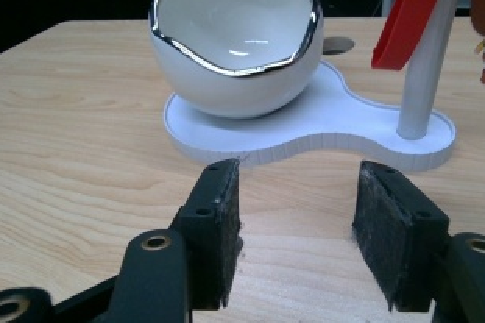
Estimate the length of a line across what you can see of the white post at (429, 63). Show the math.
Real size ≈ 1.7 cm
Opposite edges: (411, 59), (440, 66)
Size in pixels = √((440 - 411)² + (66 - 59)²) = 30 px
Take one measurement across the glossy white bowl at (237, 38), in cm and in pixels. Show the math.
Real size ≈ 11.9 cm
Opposite edges: (156, 53), (320, 53)
Size in pixels = 320 - 156 = 164 px
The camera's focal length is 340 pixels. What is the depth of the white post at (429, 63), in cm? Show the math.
Distance from the camera = focal length × real size / size in pixels = 340 × 1.7 / 30 = 19.3 cm
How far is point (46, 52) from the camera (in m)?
0.528
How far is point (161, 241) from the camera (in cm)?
7.2
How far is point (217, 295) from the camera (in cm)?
8.1
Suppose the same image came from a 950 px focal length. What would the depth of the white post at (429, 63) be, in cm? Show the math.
Distance from the camera = focal length × real size / size in pixels = 950 × 1.7 / 30 = 53.8 cm
